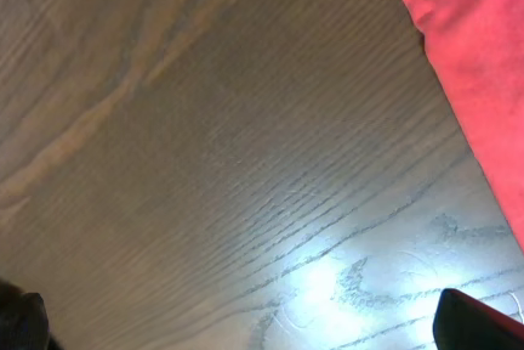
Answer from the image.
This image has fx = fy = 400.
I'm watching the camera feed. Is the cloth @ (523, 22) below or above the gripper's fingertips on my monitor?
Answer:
above
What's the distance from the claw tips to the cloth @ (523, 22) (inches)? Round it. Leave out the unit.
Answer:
8
